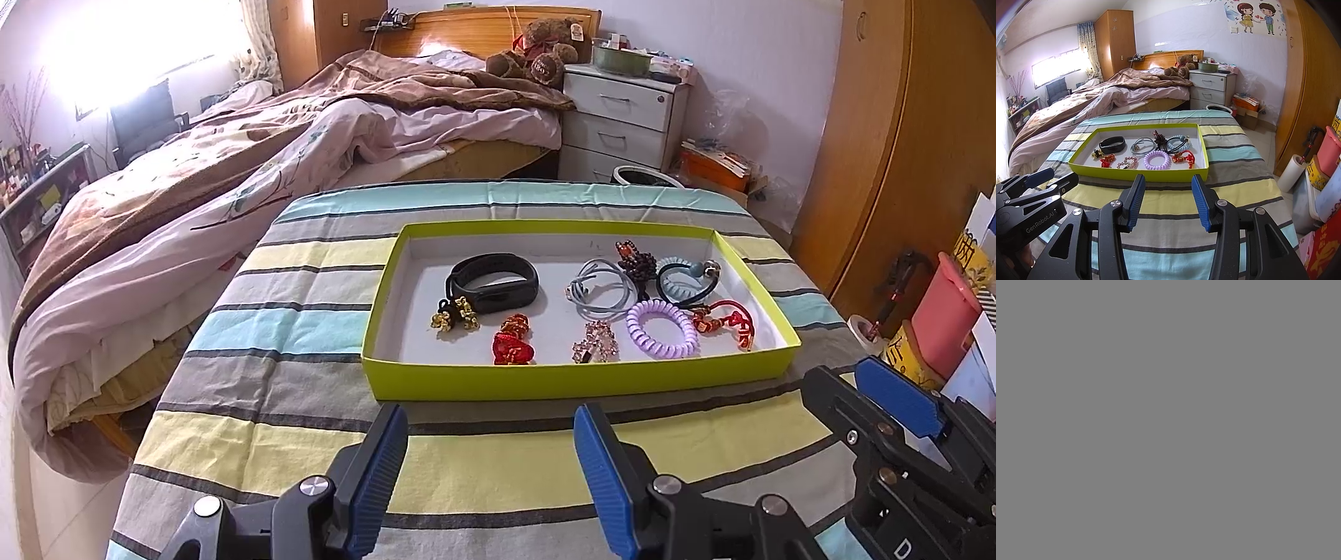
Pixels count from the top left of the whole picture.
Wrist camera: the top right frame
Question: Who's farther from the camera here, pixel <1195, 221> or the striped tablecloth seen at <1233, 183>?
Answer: The striped tablecloth seen at <1233, 183>

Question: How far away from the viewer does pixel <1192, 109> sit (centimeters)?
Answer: 140.3 cm

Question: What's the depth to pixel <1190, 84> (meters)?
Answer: 1.218 m

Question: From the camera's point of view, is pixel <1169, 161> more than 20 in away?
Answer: No

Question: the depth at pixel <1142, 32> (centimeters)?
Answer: 177.3 cm

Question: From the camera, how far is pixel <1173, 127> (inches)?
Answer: 12.8 in

